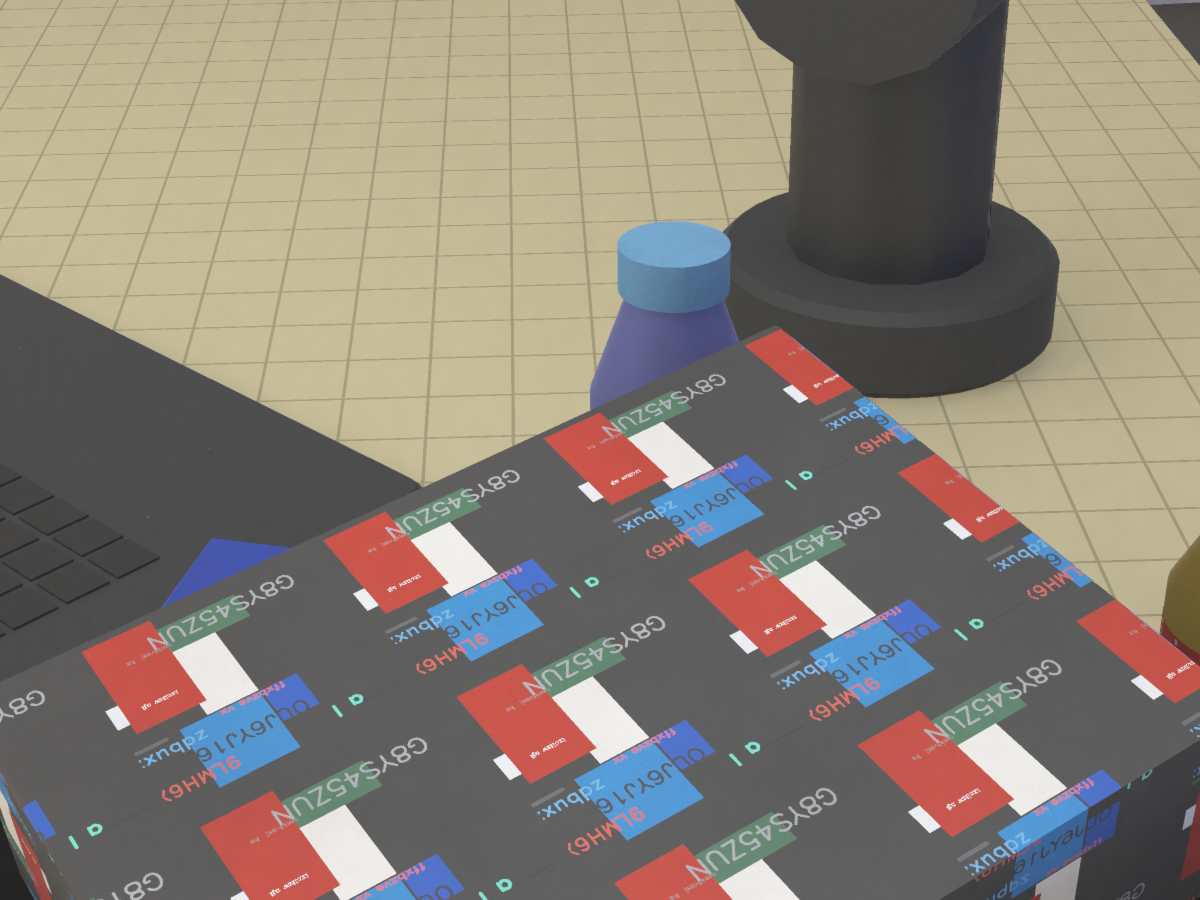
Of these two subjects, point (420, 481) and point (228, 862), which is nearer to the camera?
point (228, 862)

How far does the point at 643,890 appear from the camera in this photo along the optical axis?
402mm

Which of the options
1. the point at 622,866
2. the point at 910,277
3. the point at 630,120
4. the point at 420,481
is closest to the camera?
the point at 622,866

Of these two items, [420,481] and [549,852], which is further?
[420,481]

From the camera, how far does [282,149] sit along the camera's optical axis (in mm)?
1018

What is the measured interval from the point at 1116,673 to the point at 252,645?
0.178m

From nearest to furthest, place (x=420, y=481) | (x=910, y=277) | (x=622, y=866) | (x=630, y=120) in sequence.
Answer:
(x=622, y=866) < (x=420, y=481) < (x=910, y=277) < (x=630, y=120)

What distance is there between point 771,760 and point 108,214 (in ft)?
1.991

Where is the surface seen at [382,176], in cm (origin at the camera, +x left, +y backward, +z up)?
(9.9, -98.8, 12.5)

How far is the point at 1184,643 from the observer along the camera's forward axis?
561mm

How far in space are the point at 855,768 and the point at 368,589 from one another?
4.47 inches

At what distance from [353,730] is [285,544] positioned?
261 millimetres

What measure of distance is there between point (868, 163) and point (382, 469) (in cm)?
20.8

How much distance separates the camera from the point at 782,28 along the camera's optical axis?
754 mm

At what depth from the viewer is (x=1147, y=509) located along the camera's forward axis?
0.727m

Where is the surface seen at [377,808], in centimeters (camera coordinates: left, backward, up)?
(4.3, -42.0, -7.0)

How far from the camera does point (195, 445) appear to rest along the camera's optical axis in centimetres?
74.7

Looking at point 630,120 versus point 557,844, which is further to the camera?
point 630,120

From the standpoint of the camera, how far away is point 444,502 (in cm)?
48.6

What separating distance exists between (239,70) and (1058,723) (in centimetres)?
77.9

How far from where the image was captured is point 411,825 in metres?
0.417

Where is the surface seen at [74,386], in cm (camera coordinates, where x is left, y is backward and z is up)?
(19.1, -78.6, 2.3)

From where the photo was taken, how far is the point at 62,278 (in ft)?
2.937
